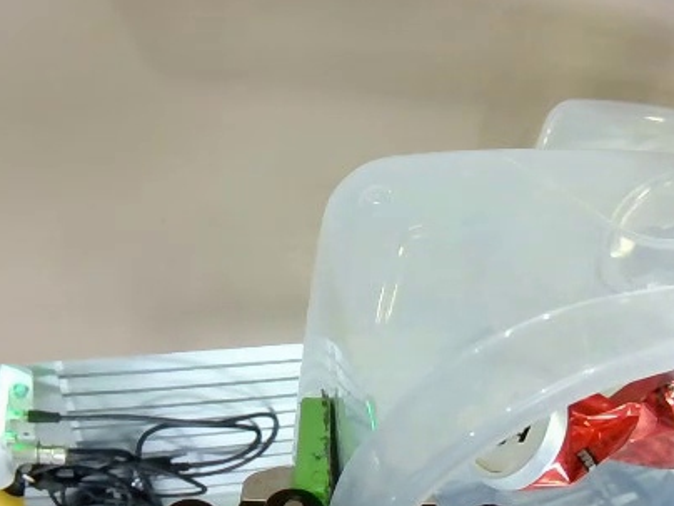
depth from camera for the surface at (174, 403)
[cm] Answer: 65.3
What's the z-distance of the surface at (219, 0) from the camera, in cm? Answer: 27.6
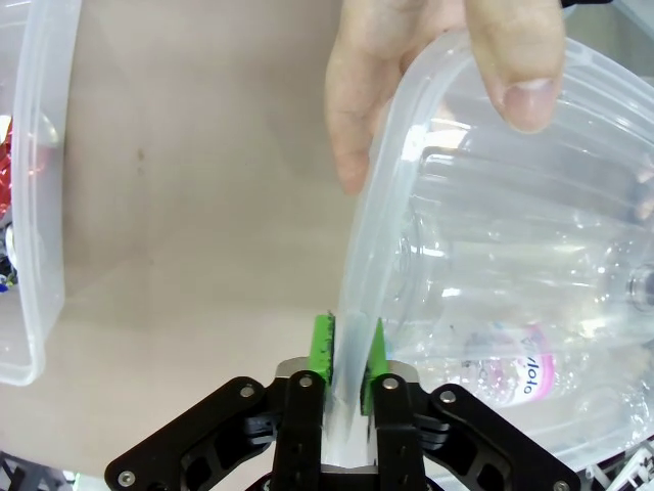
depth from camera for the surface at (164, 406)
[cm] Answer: 34.9
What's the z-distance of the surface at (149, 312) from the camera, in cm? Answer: 31.1
